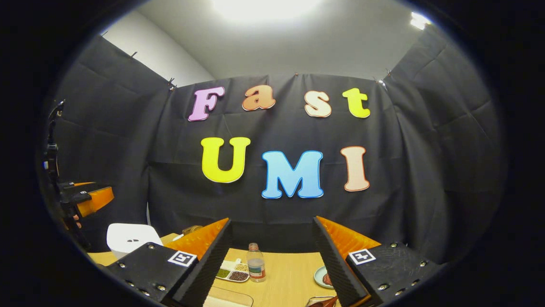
The image puts the spot at (234, 115) at a depth of 992 millimeters.
The bottle seen at (255, 262) lies at roughly 391 millimeters from the camera.
The depth of the spot at (186, 51) is 1611 millimeters.
The scene depth at the spot at (193, 197) is 854 millimeters.
In camera coordinates, the spot at (305, 207) has a depth of 803 millimeters.
Of the spot at (273, 121) and the spot at (327, 52), the one farther from the camera is the spot at (327, 52).
